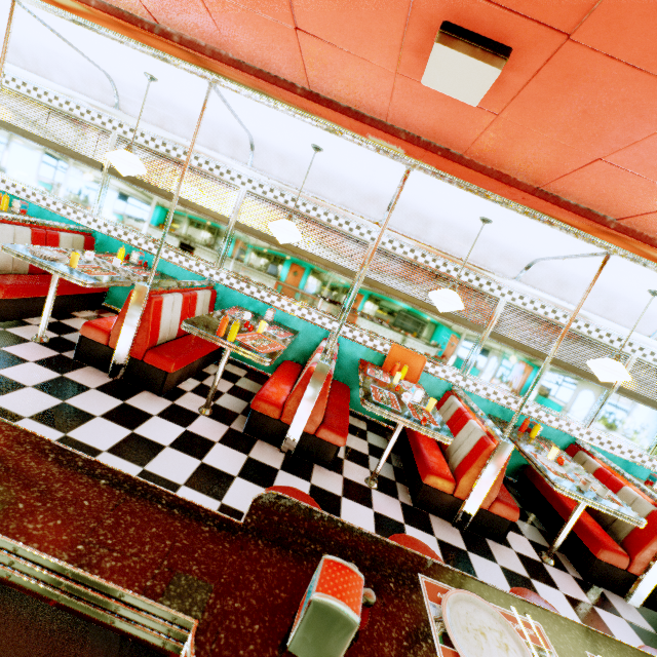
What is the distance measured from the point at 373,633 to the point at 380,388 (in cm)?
305

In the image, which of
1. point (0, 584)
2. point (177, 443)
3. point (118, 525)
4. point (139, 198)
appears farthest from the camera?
point (139, 198)

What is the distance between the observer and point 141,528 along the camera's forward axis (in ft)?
3.00

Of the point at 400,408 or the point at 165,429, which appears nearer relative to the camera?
the point at 165,429

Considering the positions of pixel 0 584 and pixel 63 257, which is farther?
pixel 63 257

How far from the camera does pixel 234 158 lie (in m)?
4.54

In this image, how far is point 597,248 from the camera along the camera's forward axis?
306 cm

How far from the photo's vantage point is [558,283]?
442 centimetres

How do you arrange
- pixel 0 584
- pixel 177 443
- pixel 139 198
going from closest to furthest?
pixel 0 584
pixel 177 443
pixel 139 198

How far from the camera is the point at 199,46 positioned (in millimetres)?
2664

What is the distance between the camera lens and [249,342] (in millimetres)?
3529

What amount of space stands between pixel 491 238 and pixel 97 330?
4731 mm

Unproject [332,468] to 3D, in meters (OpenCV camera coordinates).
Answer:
(0.04, 1.54, 3.60)

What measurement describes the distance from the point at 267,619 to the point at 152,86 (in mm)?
5186

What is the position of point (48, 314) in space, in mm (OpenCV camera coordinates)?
(-3057, -151, 3590)

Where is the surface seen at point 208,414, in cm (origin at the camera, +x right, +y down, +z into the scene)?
(-131, 94, 360)

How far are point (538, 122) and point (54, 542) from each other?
2765 millimetres

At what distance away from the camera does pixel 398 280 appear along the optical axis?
15.6 ft

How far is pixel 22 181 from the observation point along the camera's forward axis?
494cm

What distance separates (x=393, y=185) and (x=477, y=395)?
3250 mm

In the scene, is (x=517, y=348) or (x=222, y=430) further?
(x=517, y=348)

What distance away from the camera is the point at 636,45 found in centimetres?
125

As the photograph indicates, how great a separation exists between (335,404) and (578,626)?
2.97 meters
